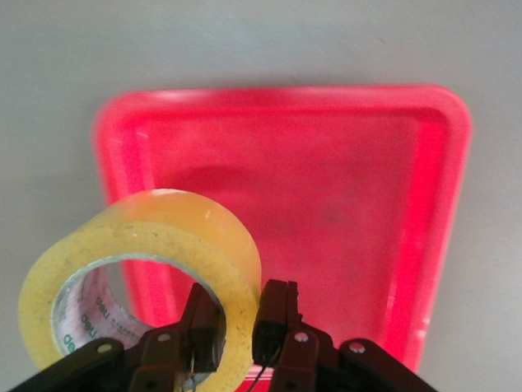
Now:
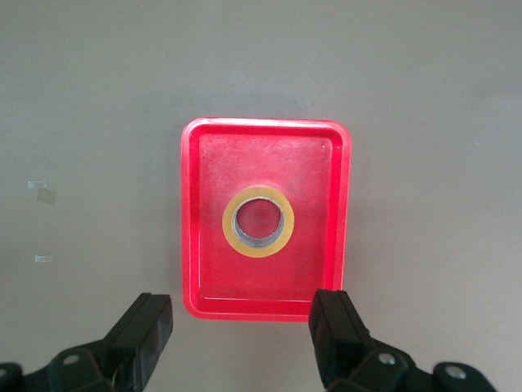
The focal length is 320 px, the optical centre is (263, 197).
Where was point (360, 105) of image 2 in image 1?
[491, 37]
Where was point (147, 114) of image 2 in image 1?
[17, 86]
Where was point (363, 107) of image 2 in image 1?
[498, 42]
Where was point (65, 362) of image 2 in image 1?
on the gripper
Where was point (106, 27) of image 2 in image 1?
out of view
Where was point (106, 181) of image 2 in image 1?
out of view
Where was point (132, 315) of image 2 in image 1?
on the gripper
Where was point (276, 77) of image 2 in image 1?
out of view
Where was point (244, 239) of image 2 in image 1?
hidden
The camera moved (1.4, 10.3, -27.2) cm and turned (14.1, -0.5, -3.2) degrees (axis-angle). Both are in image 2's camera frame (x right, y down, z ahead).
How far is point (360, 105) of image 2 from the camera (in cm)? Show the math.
Match in image 1: (491, 37)
Lens distortion: small
With the camera's turn undone = (491, 37) rotated by (-14.1, 0.5, 3.2) degrees = (483, 137)
Disparity in x = 483 - 360 = 123 px
Pixels from centre = 483 - 263 = 220 px
Depth = (focal length * move right - pixels from centre * move ahead) / disparity = (320 * 1.4 - 220 * (-27.2)) / 123 = (448 - (-5984)) / 123 = 6432 / 123 = 52.3 cm
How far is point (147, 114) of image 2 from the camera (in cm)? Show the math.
Match in image 1: (17, 86)
Lens distortion: small
With the camera's turn undone = (17, 86) rotated by (-14.1, 0.5, 3.2) degrees = (39, 157)
Disparity in x = 39 - 147 = -108 px
Pixels from centre = 39 - 263 = -224 px
Depth = (focal length * move right - pixels from centre * move ahead) / disparity = (320 * 1.4 - (-224) * (-27.2)) / (-108) = (448 - 6092.8) / (-108) = -5644.8 / (-108) = 52.3 cm
